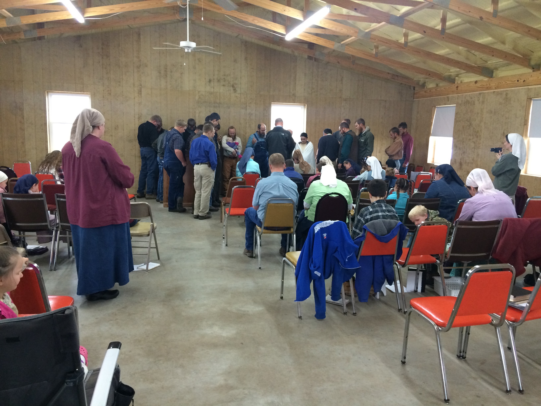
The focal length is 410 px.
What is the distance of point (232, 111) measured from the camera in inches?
403

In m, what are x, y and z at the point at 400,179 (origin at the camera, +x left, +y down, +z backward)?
(-1.47, -0.26, -4.68)

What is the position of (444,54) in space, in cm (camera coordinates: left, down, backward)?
(-366, -312, -871)

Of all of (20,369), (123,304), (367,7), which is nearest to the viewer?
(20,369)

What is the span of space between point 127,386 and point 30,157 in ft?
29.9

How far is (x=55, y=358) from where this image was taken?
130cm

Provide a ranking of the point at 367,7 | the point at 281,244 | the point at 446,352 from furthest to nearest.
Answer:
1. the point at 367,7
2. the point at 281,244
3. the point at 446,352

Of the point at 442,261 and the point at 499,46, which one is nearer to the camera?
the point at 442,261

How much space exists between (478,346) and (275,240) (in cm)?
325

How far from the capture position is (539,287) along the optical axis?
2277mm

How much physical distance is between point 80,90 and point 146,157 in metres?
2.19

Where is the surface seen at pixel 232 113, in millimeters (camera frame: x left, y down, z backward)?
(948, -2204, -10242)

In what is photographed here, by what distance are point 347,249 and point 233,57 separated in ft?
26.8

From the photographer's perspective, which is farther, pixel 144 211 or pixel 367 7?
pixel 367 7

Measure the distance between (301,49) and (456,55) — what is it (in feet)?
11.7

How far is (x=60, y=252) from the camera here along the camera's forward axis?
16.3 ft

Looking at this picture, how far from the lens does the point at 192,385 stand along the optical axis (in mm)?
2389

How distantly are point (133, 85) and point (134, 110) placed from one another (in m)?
0.58

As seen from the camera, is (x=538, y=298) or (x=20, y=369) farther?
(x=538, y=298)

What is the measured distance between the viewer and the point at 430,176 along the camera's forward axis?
7762 mm

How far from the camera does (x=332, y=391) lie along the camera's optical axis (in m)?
2.36

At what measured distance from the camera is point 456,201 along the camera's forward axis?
457cm

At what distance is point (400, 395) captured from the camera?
2.33 m
